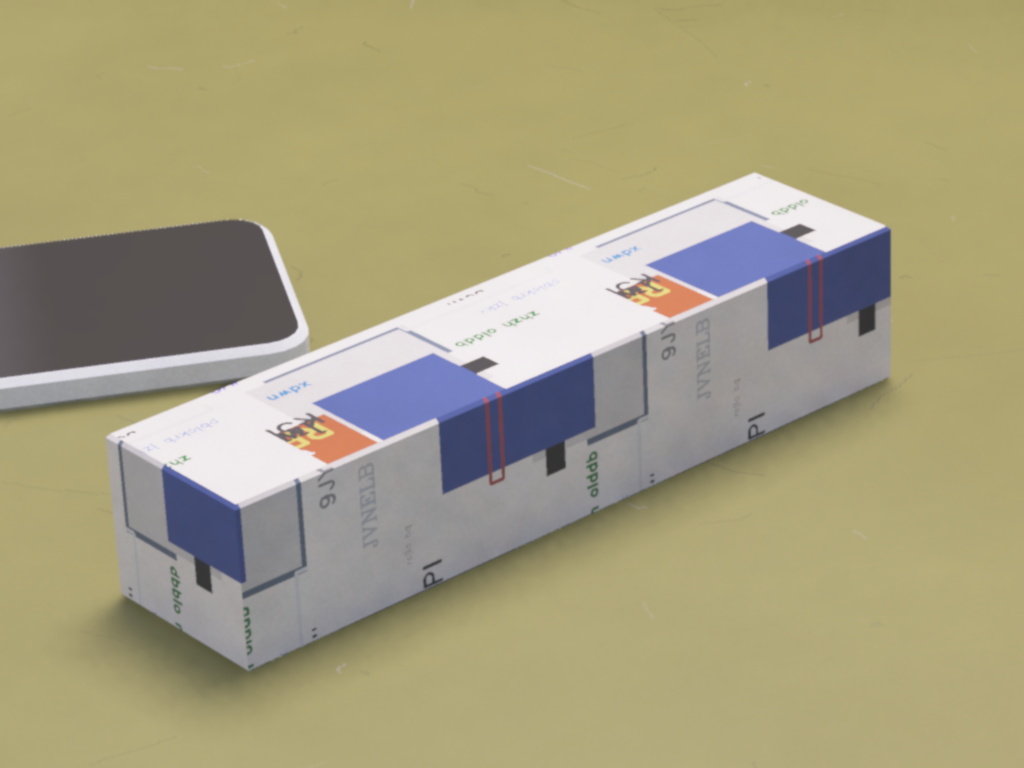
far object the spot at (721, 128) vs the spot at (311, 488): the spot at (721, 128)
distance the spot at (1001, 405) to the box at (495, 416): 128 mm
the box at (495, 416) distance from viewpoint: 780 mm
farther of the spot at (45, 111) and the spot at (484, 341): the spot at (45, 111)
the spot at (42, 545) camera distance: 808 mm
the spot at (217, 471) depth estimate: 754 mm
the spot at (1001, 405) depth: 846 mm
